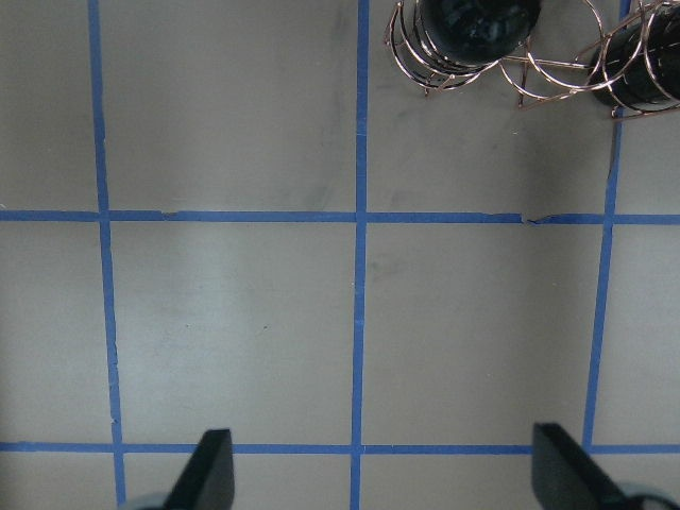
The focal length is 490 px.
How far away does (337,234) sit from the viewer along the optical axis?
0.470 metres

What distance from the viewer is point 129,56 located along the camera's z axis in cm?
44.4

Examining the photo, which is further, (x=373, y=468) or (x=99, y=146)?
(x=373, y=468)

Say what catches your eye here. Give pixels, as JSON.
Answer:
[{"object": "basket", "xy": [553, 73]}]

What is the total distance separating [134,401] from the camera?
0.495m

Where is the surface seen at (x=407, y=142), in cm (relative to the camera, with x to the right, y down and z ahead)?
(5.7, -10.2, 45.7)

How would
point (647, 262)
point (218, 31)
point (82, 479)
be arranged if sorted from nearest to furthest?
1. point (218, 31)
2. point (647, 262)
3. point (82, 479)

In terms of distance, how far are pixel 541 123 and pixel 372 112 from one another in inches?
6.19

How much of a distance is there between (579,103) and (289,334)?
35.0 cm

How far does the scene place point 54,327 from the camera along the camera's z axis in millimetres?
483

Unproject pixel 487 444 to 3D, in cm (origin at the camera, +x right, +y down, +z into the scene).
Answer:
(14.5, 19.9, 50.5)

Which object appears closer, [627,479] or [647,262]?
[647,262]

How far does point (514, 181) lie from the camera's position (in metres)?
0.463

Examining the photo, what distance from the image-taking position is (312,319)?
483mm

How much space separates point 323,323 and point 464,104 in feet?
0.810

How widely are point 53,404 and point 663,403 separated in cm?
62.1

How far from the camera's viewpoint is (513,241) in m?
0.472

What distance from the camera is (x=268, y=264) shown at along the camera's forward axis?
474mm
